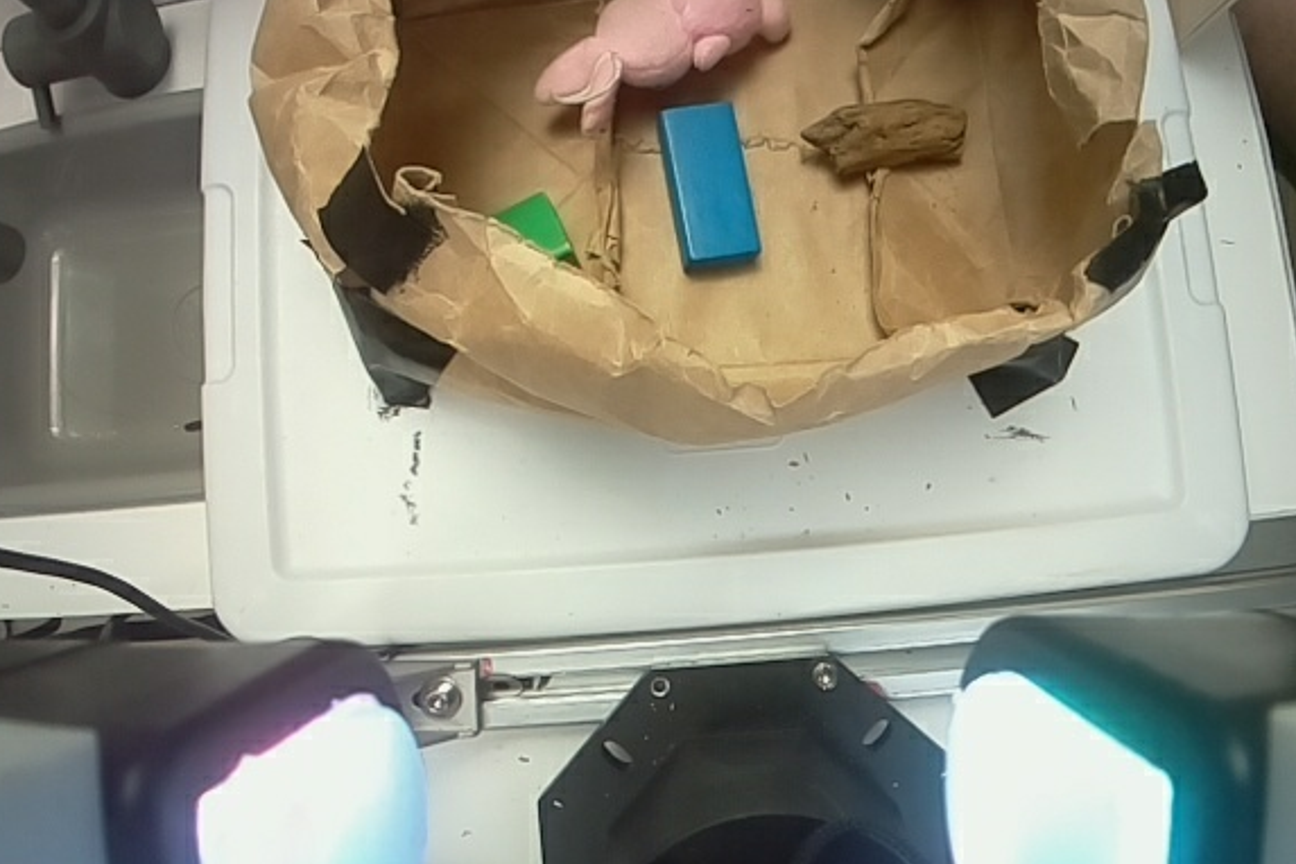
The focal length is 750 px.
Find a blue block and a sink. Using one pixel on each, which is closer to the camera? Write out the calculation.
Blue block: pixel (709, 184), depth ≈ 28.6 cm
Sink: pixel (82, 326), depth ≈ 34.5 cm
Depths: 28.6 < 34.5
Answer: blue block
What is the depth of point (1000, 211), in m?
0.293
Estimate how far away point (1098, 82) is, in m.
0.200
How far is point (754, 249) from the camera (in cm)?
28.5
